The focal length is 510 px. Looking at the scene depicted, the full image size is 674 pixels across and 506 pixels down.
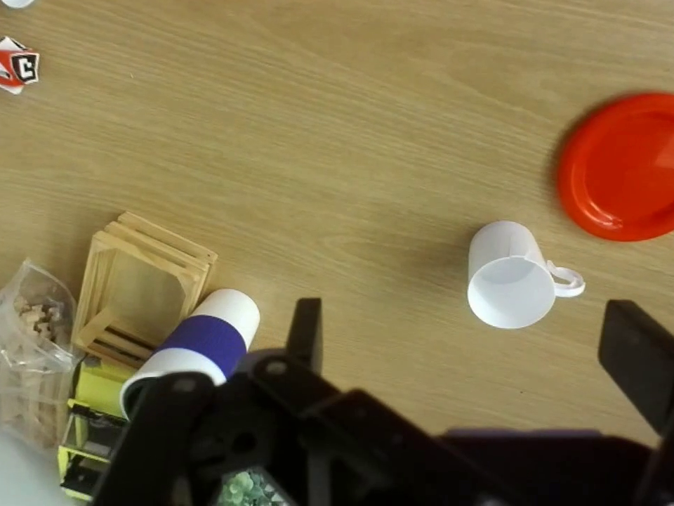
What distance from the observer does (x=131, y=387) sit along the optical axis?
1.472 ft

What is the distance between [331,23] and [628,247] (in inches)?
13.56

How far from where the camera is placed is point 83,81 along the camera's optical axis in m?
0.518

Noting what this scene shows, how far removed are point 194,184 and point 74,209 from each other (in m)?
0.153

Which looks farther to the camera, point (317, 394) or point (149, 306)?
point (149, 306)

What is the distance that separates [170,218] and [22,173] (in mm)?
170

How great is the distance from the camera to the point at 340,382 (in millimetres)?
634

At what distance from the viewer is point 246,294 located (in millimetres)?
595

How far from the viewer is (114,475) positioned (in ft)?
0.280

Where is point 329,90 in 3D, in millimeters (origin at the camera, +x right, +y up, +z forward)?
(-6, 148, 471)

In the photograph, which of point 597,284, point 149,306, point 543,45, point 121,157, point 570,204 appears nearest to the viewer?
point 543,45

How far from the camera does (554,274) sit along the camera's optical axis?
1.508ft

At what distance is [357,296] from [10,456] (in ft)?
1.970

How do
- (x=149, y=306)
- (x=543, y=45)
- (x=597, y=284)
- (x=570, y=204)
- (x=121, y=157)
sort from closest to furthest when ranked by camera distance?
(x=543, y=45), (x=570, y=204), (x=597, y=284), (x=121, y=157), (x=149, y=306)

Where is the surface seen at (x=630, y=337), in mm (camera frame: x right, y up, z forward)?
(82, -24, 138)

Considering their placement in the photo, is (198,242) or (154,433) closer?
(154,433)

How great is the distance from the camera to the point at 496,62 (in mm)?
431

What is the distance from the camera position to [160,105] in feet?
1.680

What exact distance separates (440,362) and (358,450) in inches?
20.79

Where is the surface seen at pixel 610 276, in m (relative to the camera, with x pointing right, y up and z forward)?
(0.272, -0.024, 0.496)

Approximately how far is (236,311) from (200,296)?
63 millimetres

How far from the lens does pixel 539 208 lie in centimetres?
48.0
